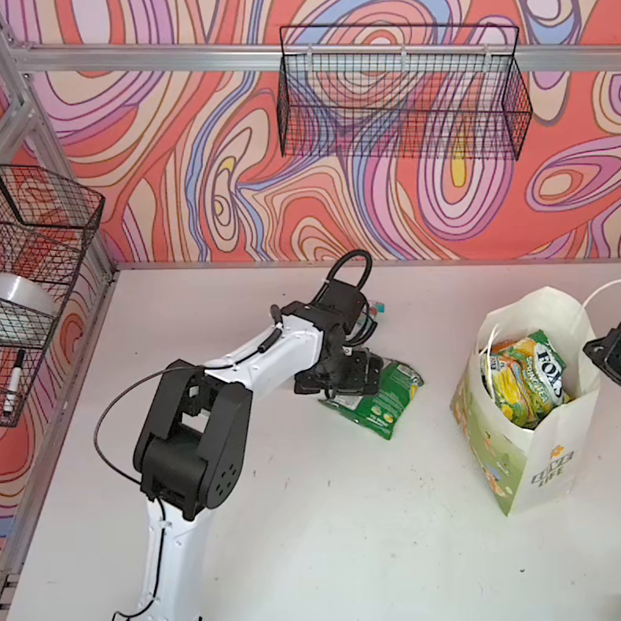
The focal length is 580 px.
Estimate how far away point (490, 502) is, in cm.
89.6
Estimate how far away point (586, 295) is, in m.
0.80
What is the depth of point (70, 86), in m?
0.97
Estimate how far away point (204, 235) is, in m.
1.22
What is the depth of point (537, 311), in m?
0.86
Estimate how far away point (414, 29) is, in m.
0.92
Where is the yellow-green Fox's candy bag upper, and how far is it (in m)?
(525, 375), 0.829 m
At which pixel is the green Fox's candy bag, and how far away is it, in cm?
(380, 411), 97.3 cm
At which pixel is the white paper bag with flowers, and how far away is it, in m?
(523, 468), 0.765 m
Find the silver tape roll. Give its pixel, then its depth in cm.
(17, 292), 74.8 cm
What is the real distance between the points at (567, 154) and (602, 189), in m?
0.13
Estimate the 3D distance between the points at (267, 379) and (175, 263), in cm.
73.7
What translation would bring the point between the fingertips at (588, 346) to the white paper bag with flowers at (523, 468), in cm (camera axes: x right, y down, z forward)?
-9.6, 16.0, -2.5
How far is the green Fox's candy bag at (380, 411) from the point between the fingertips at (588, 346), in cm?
35.3
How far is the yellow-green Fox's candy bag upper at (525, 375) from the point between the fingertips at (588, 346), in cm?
9.5
